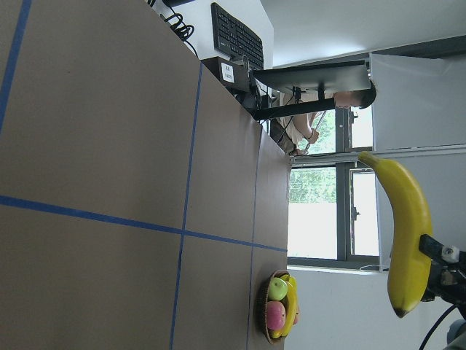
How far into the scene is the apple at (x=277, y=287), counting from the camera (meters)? The apple at (x=277, y=287) sits about 1.085m away.
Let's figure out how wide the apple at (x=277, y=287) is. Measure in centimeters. Just about 6.1cm.
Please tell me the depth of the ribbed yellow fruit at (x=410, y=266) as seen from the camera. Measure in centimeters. Approximately 36.3cm.
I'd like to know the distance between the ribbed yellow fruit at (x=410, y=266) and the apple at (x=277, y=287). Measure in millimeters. ~769mm
